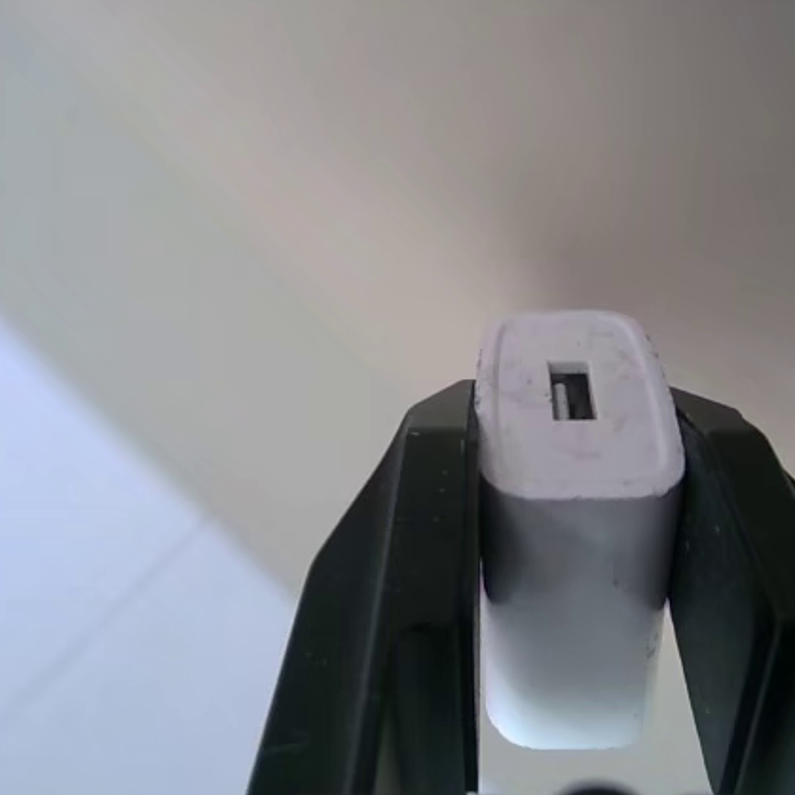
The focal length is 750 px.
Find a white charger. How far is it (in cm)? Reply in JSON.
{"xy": [573, 520], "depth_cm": 7.3}
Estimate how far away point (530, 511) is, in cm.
7.3
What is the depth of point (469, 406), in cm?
8.3
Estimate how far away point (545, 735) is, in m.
0.095
